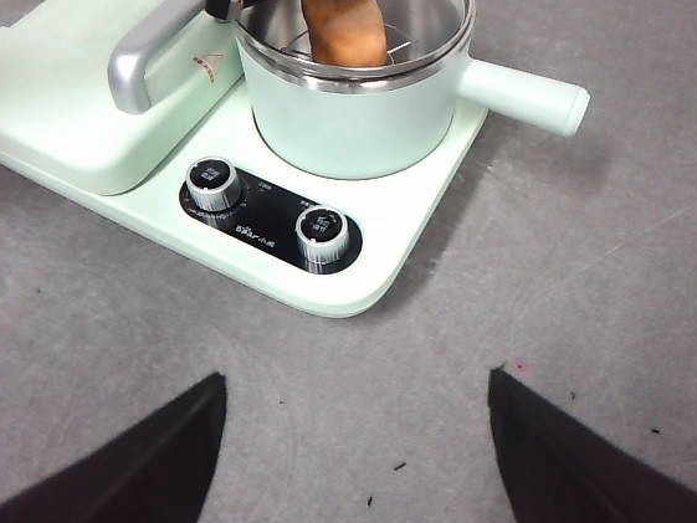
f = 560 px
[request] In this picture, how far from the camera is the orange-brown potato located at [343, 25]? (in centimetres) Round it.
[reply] About 35cm
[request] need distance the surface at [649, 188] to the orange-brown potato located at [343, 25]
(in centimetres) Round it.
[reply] About 28cm
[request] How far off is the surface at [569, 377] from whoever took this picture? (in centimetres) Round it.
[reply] About 38cm
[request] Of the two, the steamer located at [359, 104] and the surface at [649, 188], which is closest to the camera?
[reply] The steamer located at [359, 104]
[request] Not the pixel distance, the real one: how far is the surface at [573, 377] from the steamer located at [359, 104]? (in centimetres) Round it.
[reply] About 23cm
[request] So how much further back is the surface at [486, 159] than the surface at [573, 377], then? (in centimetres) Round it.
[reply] About 10cm
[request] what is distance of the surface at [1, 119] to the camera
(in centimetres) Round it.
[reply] About 38cm
